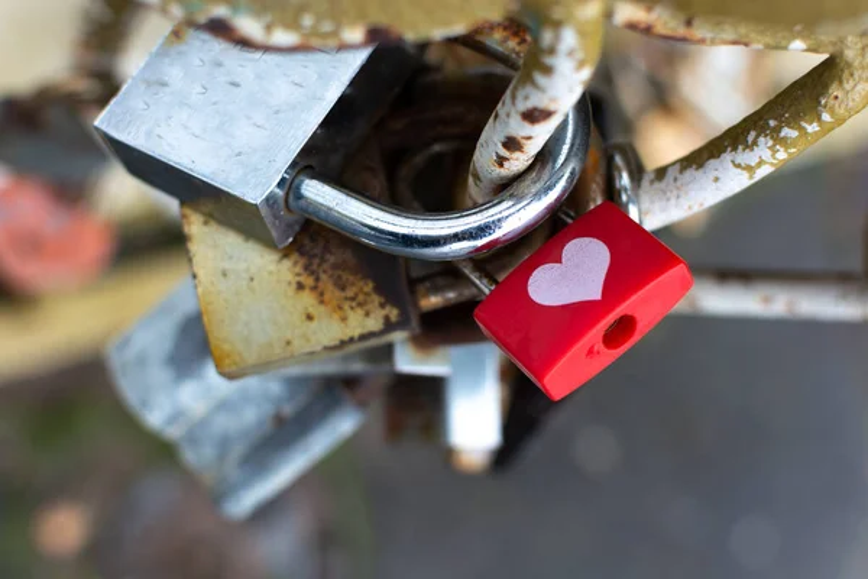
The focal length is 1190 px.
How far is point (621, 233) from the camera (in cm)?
18.2
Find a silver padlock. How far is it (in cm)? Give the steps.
Position in the image: (287, 149)
Endpoints: (113, 102), (551, 210)
Apparent size = sqrt((551 - 113)^2 + (210 - 102)^2) = 451 px
Physical size ≈ 7.2 cm
Depth = focal length * physical size / apparent size = 1190 * 7.2 / 451 = 19.0 cm
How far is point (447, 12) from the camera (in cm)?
14.0
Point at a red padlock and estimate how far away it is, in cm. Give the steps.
Position in the image: (583, 300)
Endpoints: (505, 352), (664, 245)
Apparent size = sqrt((664 - 505)^2 + (352 - 245)^2) = 192 px
Physical size ≈ 2.9 cm
Depth = focal length * physical size / apparent size = 1190 * 2.9 / 192 = 18.0 cm
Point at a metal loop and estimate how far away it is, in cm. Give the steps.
Position in the image: (454, 223)
Endpoints: (290, 209), (576, 180)
Apparent size = sqrt((576 - 290)^2 + (209 - 180)^2) = 287 px
Physical size ≈ 4.4 cm
Depth = focal length * physical size / apparent size = 1190 * 4.4 / 287 = 18.2 cm
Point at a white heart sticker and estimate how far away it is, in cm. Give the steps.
Position in the image: (572, 274)
Endpoints: (531, 298), (608, 251)
Apparent size = sqrt((608 - 531)^2 + (298 - 251)^2) = 90 px
Physical size ≈ 1.4 cm
Depth = focal length * physical size / apparent size = 1190 * 1.4 / 90 = 18.5 cm
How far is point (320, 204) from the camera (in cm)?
19.0
